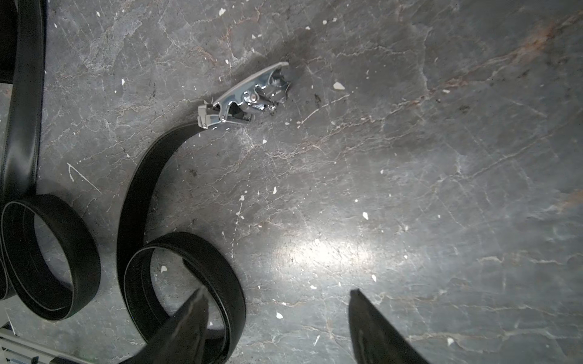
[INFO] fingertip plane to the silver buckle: 12.0 centimetres.
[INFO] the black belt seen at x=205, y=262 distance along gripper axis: 9.6 centimetres.
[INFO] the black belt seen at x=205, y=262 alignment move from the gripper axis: Left by 8.5 centimetres, down by 8.0 centimetres.
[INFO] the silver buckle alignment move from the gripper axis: Left by 2.3 centimetres, up by 7.3 centimetres.
